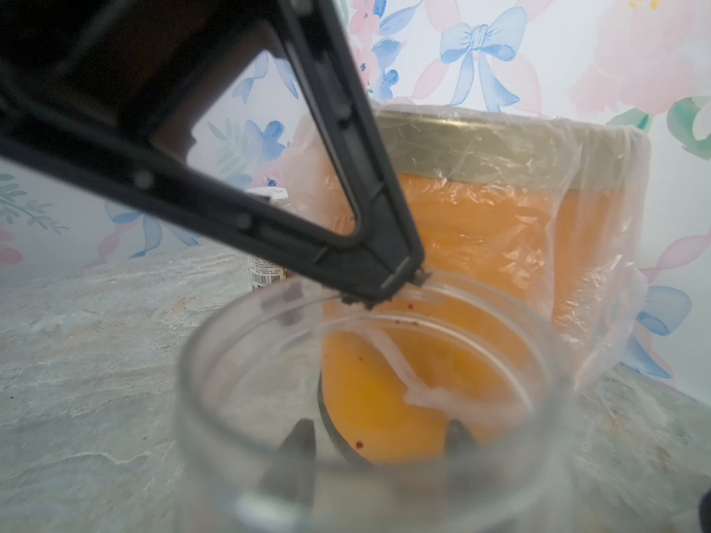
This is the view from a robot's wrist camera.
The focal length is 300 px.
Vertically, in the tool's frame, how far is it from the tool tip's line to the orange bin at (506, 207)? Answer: About 4.5 centimetres up.
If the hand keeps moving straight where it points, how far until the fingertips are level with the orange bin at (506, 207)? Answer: Estimated 8.5 centimetres.
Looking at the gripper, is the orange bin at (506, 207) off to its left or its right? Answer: I'd say right.
